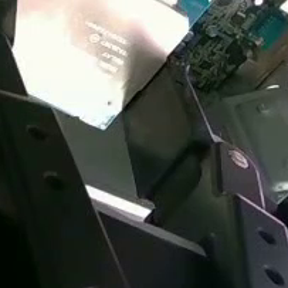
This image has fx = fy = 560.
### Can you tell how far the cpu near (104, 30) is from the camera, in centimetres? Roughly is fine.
About 15 centimetres

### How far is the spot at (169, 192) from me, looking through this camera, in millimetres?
About 134 millimetres

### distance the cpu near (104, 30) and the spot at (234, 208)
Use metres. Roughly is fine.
About 0.07 metres

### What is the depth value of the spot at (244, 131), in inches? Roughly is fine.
About 13 inches

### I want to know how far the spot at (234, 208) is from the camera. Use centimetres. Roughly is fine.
About 11 centimetres

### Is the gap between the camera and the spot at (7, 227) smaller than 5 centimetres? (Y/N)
N

